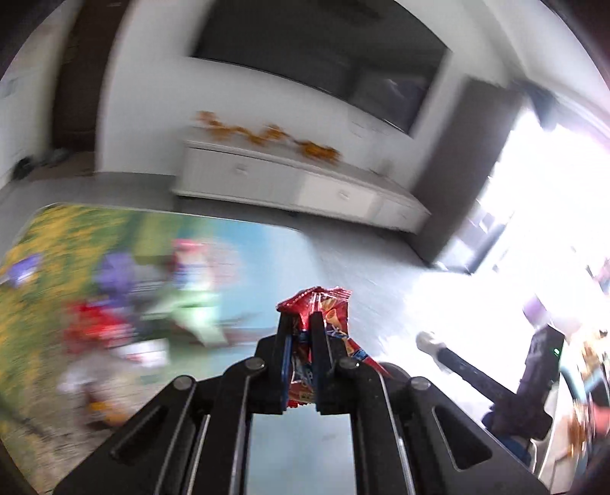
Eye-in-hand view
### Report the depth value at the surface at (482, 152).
Somewhere near 1.254 metres.

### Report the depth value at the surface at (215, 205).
Somewhere near 1.284 metres.

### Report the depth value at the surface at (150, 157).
Somewhere near 1.092 metres.

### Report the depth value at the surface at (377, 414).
Somewhere near 0.052 metres.

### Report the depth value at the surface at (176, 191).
Somewhere near 1.034 metres.

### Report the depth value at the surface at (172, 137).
Somewhere near 1.061 metres.

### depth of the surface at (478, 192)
The depth is 1.330 metres.

